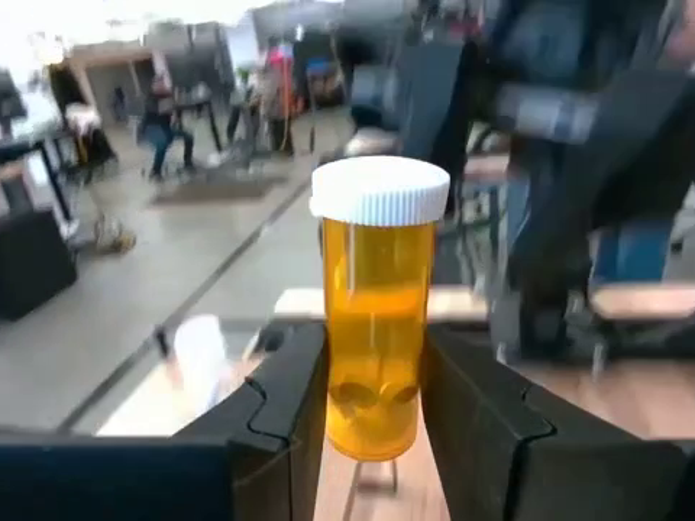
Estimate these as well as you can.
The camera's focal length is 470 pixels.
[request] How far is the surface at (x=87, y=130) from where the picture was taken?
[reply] It's about 4800 millimetres away.
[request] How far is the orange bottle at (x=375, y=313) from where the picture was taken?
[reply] It's about 93 millimetres away.
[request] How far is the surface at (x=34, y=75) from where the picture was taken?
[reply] It's about 4116 millimetres away.
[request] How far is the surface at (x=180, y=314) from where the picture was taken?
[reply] It's about 2671 millimetres away.
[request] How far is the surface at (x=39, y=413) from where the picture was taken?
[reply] It's about 1980 millimetres away.
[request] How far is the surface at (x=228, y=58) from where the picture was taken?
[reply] It's about 5228 millimetres away.
